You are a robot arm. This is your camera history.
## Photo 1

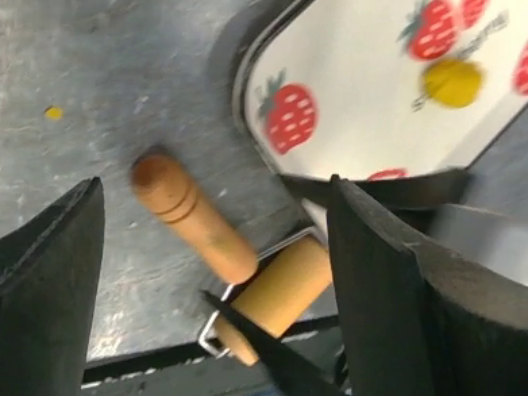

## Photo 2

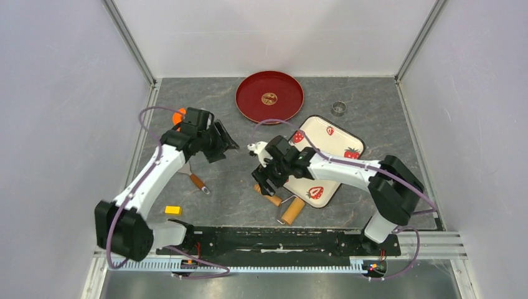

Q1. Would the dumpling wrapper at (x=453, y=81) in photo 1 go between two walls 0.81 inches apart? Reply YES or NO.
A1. NO.

